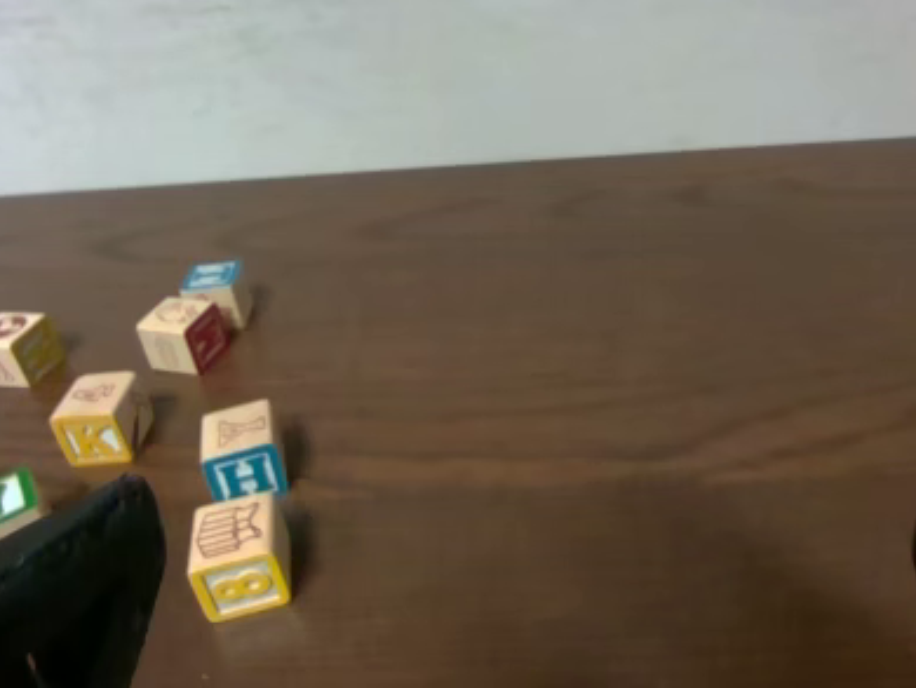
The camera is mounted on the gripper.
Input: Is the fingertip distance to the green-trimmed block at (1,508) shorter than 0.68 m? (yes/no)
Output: Yes.
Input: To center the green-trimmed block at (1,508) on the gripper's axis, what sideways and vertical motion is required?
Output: 0.204 m to the left / 0.137 m down.
